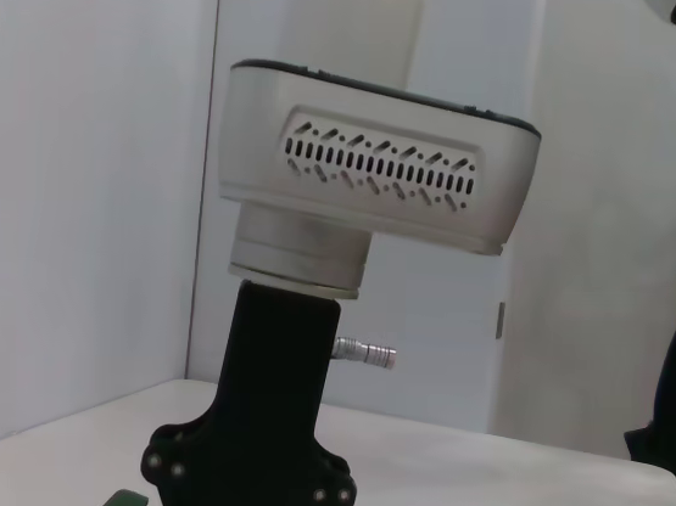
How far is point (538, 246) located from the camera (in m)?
1.685

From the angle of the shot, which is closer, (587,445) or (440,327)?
(440,327)

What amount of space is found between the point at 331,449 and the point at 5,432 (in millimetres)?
299

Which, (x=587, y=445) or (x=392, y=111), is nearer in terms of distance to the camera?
(x=392, y=111)

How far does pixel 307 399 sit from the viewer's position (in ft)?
0.915

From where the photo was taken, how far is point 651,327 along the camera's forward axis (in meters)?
1.655

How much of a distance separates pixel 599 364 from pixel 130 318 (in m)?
1.192

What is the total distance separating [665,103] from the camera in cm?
162.1

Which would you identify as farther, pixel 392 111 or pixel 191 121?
pixel 191 121

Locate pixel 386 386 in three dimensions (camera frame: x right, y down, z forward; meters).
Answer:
(0.058, 0.159, 0.884)

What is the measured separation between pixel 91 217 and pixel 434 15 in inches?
16.91

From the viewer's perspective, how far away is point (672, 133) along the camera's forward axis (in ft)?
5.317

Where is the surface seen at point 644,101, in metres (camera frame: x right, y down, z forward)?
(0.659, -0.326, 1.632)

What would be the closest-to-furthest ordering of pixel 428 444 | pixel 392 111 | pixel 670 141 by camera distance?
pixel 392 111, pixel 428 444, pixel 670 141

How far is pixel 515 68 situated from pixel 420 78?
0.337ft

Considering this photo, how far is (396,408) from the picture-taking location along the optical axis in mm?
883

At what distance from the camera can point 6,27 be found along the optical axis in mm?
600

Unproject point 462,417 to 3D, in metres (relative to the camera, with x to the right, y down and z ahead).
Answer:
(0.143, 0.191, 0.861)

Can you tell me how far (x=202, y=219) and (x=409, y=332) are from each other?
0.298 m

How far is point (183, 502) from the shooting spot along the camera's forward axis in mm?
281

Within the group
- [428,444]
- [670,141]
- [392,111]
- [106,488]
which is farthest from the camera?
[670,141]

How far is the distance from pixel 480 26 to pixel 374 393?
0.436 m

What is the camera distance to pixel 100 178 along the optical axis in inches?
29.14
